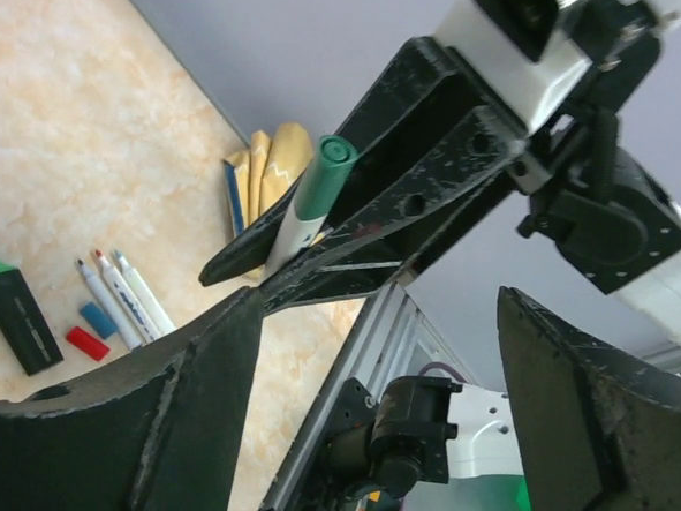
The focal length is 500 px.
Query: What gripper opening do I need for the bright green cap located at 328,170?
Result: 0.012 meters.
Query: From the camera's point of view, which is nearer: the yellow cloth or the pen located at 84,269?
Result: The pen.
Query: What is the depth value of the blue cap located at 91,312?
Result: 0.382 meters.
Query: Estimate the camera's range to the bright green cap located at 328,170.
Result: 0.146 meters.
